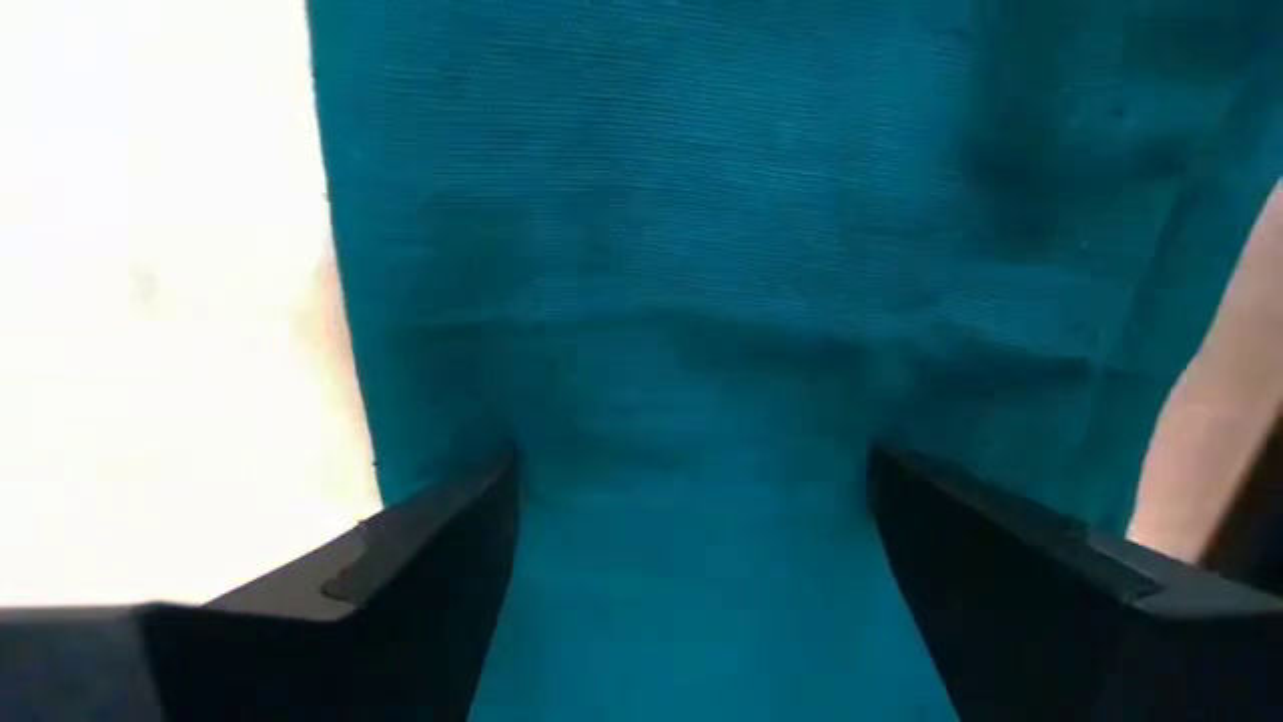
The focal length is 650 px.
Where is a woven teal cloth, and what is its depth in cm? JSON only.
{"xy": [682, 301], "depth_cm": 9.6}
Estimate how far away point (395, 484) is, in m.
0.105
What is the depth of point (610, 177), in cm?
9.0
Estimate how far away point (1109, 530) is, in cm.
11.9
